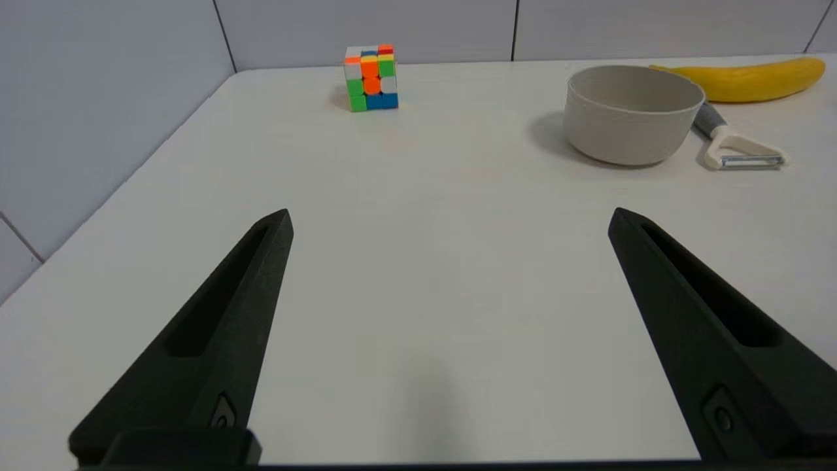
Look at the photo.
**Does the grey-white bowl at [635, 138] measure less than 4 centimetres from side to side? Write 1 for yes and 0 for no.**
0

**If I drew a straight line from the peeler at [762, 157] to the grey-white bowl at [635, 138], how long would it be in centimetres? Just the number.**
12.4

